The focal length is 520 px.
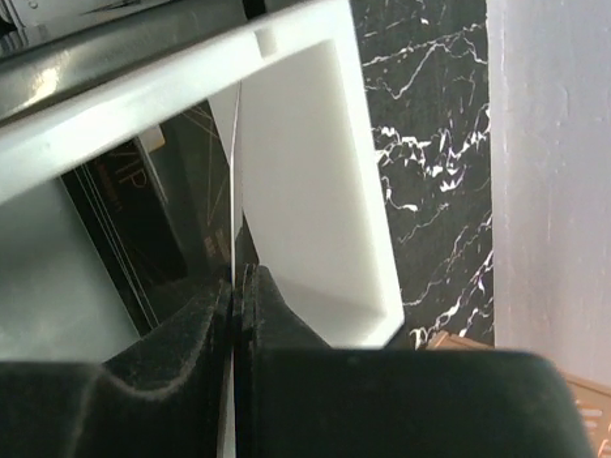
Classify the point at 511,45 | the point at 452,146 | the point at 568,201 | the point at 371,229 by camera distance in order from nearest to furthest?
the point at 371,229, the point at 452,146, the point at 511,45, the point at 568,201

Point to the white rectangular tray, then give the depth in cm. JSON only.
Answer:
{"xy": [302, 145], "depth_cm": 16.8}

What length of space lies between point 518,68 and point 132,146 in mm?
344

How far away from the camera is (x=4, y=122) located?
0.083 meters

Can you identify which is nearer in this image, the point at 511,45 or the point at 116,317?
the point at 116,317

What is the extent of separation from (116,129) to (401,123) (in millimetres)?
246

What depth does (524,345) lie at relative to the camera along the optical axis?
52.9 centimetres

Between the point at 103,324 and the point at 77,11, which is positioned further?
the point at 103,324

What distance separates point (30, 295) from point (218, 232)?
0.072 meters

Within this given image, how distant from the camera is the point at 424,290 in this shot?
381 mm

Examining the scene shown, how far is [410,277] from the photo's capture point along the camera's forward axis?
361 millimetres

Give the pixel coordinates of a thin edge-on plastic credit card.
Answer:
(236, 171)

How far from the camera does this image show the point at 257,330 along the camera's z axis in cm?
9.1

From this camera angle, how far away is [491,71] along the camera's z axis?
0.403 metres

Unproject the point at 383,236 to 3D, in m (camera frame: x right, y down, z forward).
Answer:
(0.026, 0.003, 0.176)

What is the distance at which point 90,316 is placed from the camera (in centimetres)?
18.1

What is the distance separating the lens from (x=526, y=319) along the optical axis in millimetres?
513

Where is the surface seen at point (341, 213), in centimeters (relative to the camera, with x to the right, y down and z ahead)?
(1.2, -0.5, 17.3)

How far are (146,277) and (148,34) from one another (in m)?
0.105
